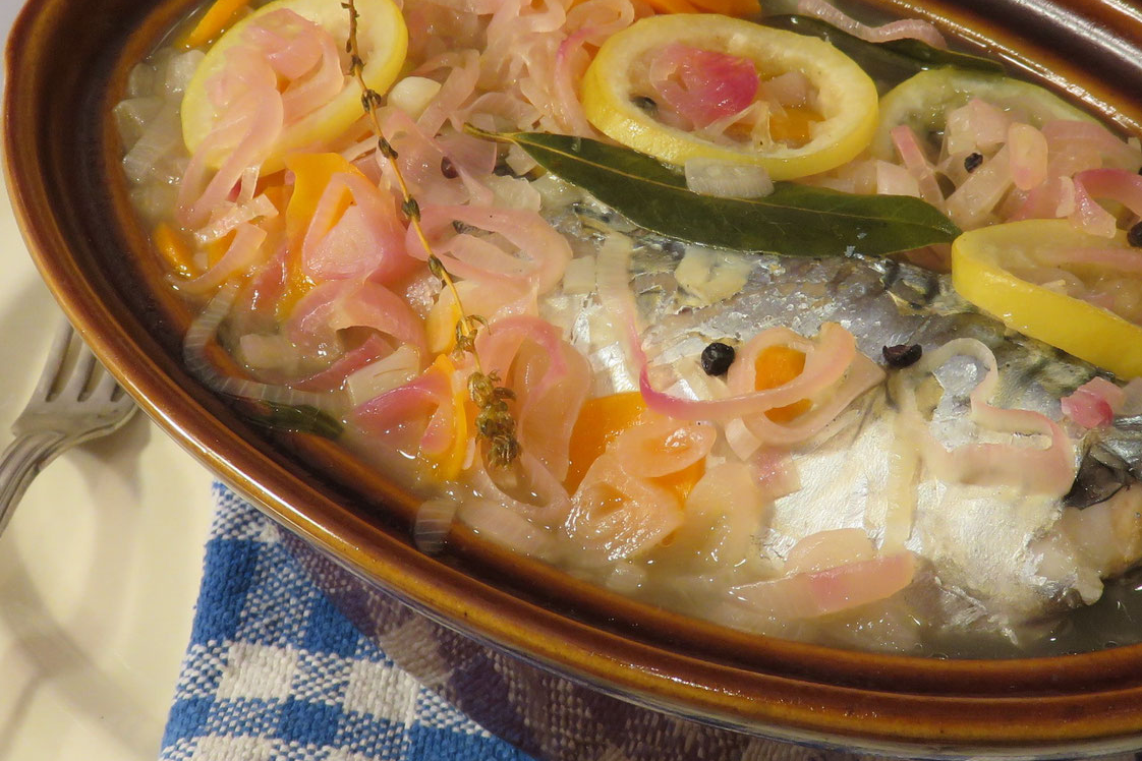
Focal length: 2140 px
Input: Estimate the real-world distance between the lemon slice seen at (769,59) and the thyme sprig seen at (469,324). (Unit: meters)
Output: 0.085 m
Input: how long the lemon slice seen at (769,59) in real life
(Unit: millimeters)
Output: 55 mm
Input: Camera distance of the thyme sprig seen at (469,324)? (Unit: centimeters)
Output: 36.0 cm
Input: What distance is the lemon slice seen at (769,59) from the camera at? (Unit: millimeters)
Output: 408 mm
